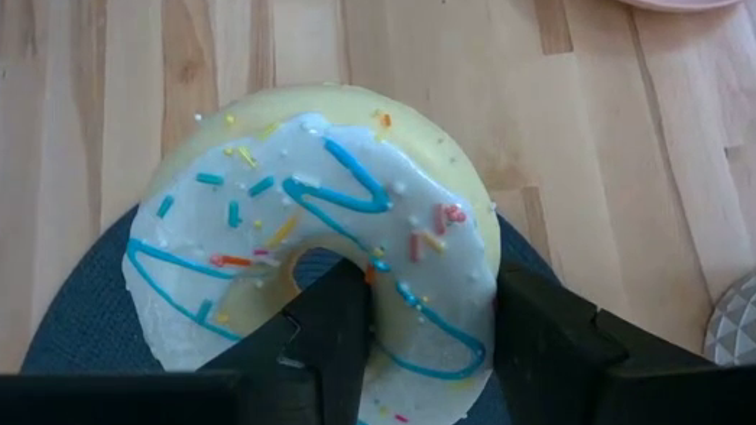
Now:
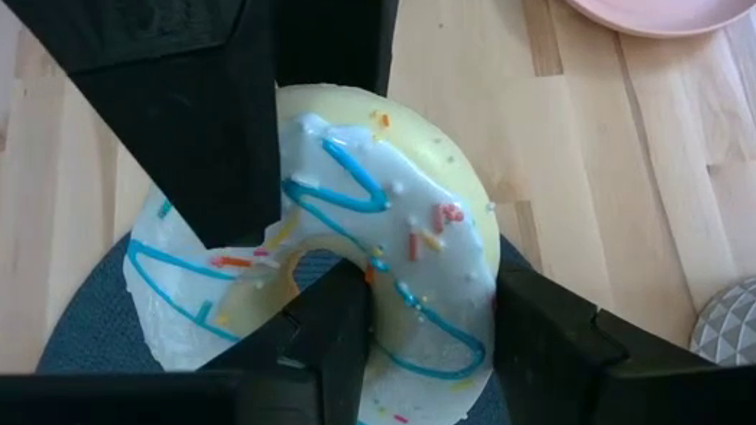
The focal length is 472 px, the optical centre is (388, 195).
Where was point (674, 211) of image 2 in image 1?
[689, 197]
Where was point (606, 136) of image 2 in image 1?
[618, 118]
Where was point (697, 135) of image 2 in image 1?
[714, 116]
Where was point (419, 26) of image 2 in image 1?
[420, 2]
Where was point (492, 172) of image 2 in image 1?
[497, 157]
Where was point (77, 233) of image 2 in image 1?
[62, 223]
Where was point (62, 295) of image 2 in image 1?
[48, 288]
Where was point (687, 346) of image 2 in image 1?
[700, 340]
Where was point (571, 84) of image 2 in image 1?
[581, 62]
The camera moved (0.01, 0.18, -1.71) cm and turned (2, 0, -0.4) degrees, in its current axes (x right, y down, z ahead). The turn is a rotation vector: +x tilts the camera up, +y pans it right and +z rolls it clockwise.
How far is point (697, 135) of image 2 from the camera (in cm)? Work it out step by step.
Match in image 1: (714, 116)
Lens distortion: small
Without the rotation = (714, 116) rotated by (-2, 0, 0.4) degrees = (713, 135)
Disparity in x = 713 − 697 = 16 px
Pixels from centre = 713 − 388 = 325 px
Depth = (focal length × move right − pixels from centre × move ahead) ÷ disparity = (472 × 0.01 − 325 × (-1.71)) ÷ 16 = (4.72 − (-555.75)) ÷ 16 = 560.47 ÷ 16 = 35.0 cm
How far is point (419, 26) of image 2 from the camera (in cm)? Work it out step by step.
Match in image 1: (420, 2)
Lens distortion: small
Without the rotation = (420, 2) rotated by (-2, 0, 0.4) degrees = (421, 21)
Disparity in y = 21 − 26 = -5 px, too small to triangulate
Estimated depth ≈ 37.8 cm
